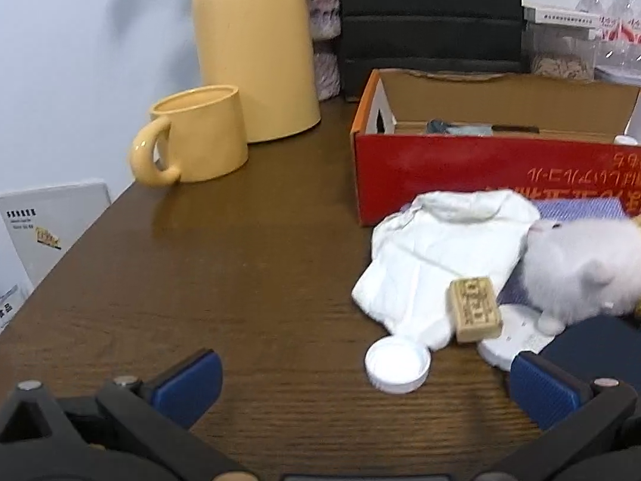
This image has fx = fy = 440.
1. Which of the white bottle cap seen at (398, 364) or the yellow mug would throw a shadow covering more area if both stood equally far from a single light?
(a) the white bottle cap
(b) the yellow mug
b
2. If a camera held a short fixed distance away must tile images to capture a whole object, which of the white bottle cap seen at (398, 364) or the yellow mug would need fewer tiles?
(a) the yellow mug
(b) the white bottle cap
b
3. Would pushing the white bottle cap seen at (398, 364) to the right, as seen from the camera, move it toward the yellow mug?
(a) no
(b) yes
a
4. Sorting by position in the frame with the lowest in the image listed first, which of the yellow mug or the white bottle cap seen at (398, 364) comes first?
(a) the yellow mug
(b) the white bottle cap
b
5. If this photo were printed on thin paper and viewed from the printed side, on which side would the cardboard box seen at (563, 151) be: left or right?
(a) left
(b) right
b
6. From the camera's view, would pushing the white bottle cap seen at (398, 364) on its right side make it slide toward the yellow mug?
(a) yes
(b) no
a
